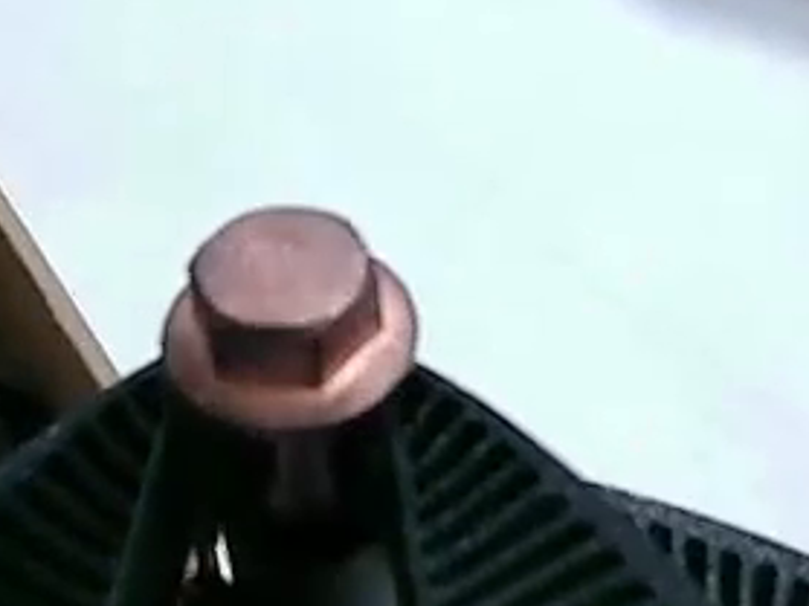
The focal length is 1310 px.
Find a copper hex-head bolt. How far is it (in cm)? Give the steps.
Location: (288, 331)
Opposite edges: (203, 245), (367, 409)
Size in the image = sqrt((367 - 203)^2 + (409 - 245)^2) = 232 px
True size: about 2.0 cm
Depth = focal length * true size / size in the image = 1310 * 2.0 / 232 = 11.3 cm
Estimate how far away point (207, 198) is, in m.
0.316
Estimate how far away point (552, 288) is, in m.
0.297
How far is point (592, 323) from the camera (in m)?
0.290
